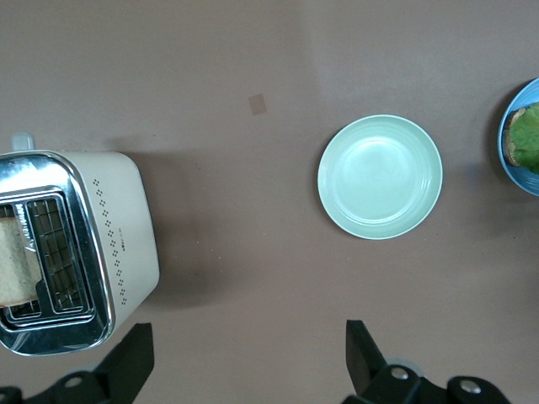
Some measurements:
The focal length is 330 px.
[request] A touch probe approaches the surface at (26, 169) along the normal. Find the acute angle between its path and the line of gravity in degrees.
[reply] 5
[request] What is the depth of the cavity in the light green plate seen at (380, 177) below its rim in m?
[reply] 0.013
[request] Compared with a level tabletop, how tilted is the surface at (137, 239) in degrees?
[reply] 90
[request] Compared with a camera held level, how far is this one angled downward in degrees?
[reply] 81
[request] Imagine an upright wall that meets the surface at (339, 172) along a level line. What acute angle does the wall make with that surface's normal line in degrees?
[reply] 9
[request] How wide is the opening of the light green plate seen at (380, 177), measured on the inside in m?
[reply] 0.186
